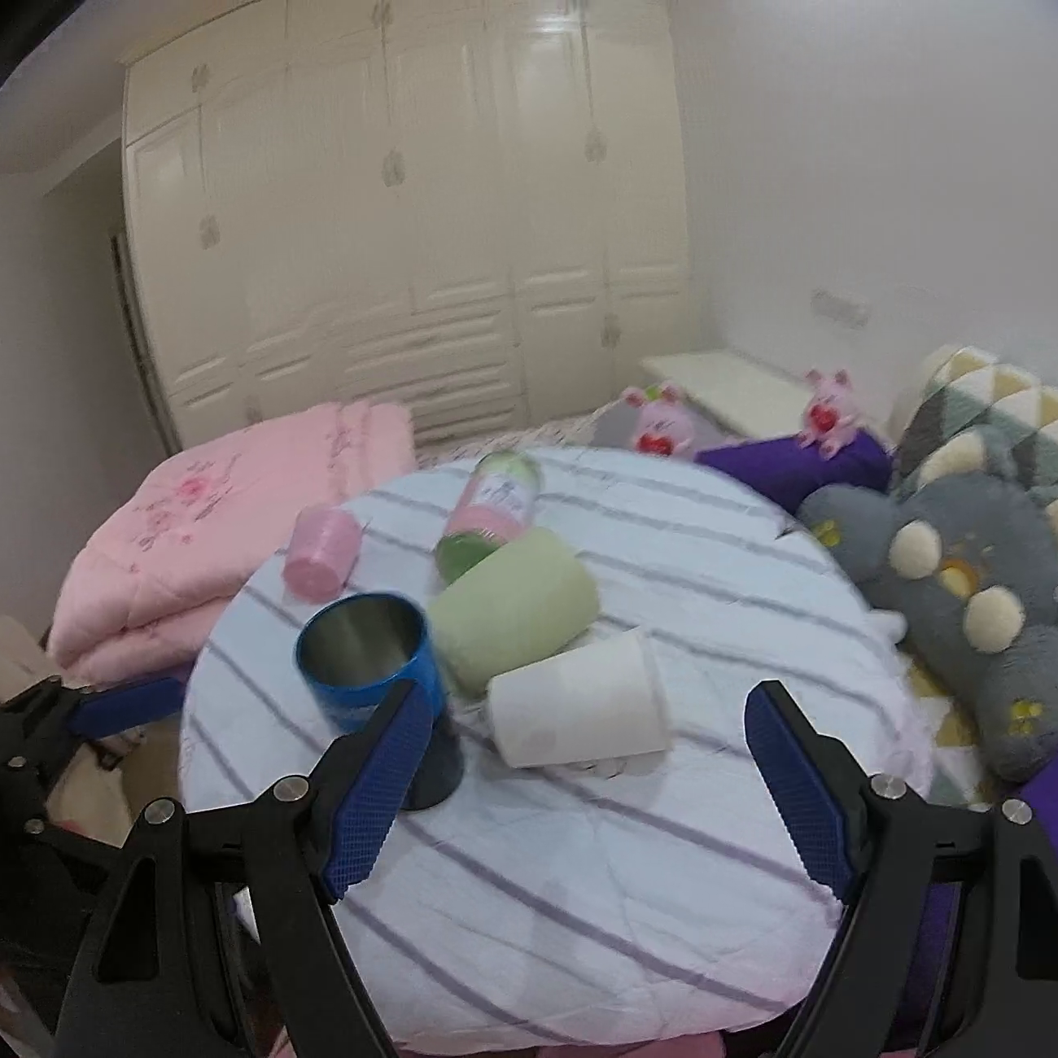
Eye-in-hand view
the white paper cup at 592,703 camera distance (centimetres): 23.3
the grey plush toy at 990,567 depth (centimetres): 54.6
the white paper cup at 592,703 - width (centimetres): 5.7
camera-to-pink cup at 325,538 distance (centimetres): 38.2
